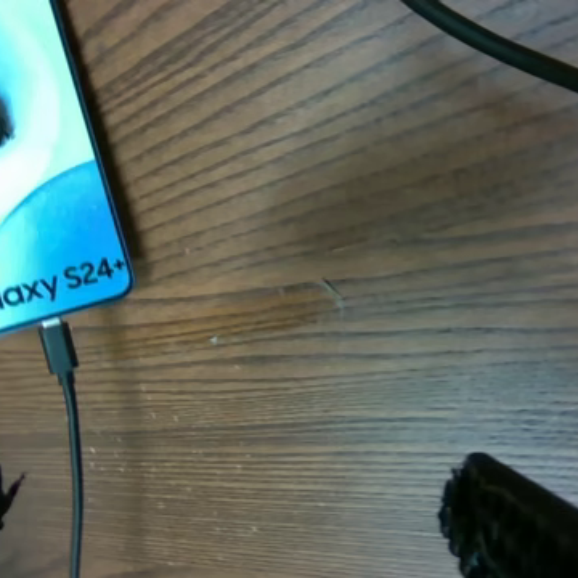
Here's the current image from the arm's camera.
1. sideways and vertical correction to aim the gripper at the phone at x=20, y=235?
8.8 centimetres to the left; 0.4 centimetres up
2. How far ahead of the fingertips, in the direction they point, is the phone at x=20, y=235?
approximately 12.5 centimetres
